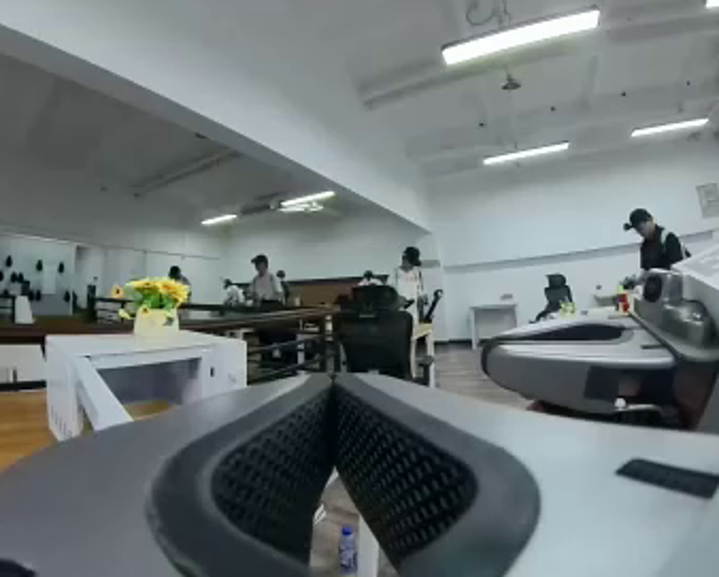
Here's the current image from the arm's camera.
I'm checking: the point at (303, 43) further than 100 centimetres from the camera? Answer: yes
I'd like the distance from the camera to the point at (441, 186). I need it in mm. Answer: approx. 5442 millimetres
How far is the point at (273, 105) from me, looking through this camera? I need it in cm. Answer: approx. 203.5 centimetres
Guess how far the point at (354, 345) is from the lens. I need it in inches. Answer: approx. 93.4 inches
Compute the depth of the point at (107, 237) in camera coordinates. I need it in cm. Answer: approx. 471.8 centimetres
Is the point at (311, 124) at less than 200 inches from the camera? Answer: yes
